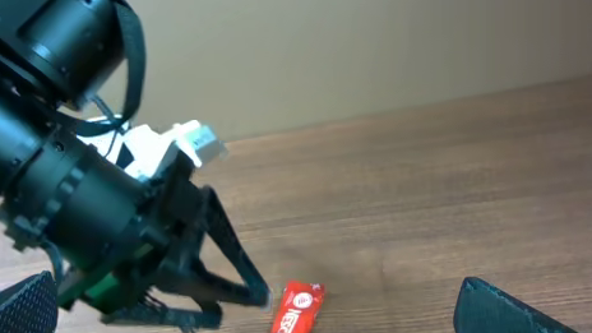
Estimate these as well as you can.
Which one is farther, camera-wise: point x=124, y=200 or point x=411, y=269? Point x=411, y=269
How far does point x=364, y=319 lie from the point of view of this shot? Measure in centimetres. 31.5 cm
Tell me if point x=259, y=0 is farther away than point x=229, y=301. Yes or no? Yes
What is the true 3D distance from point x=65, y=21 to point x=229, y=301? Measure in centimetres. 16.7 cm
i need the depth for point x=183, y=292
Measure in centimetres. 20.8 cm
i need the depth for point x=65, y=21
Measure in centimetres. 18.3 cm
